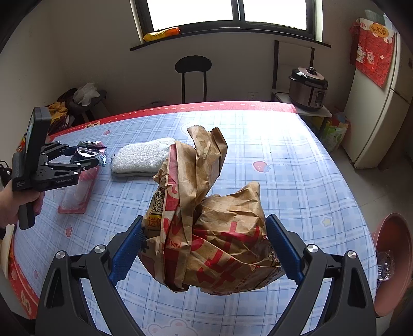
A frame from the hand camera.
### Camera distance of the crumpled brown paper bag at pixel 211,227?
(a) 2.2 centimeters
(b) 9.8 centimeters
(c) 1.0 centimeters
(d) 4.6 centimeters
b

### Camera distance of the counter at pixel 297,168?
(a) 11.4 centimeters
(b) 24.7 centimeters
b

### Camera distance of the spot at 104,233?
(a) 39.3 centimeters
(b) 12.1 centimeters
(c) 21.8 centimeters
c

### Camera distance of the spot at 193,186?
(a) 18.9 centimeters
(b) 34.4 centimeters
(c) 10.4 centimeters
c

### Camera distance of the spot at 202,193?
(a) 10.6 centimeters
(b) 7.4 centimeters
a

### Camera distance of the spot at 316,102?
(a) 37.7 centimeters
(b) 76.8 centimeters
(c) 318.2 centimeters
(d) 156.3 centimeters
b

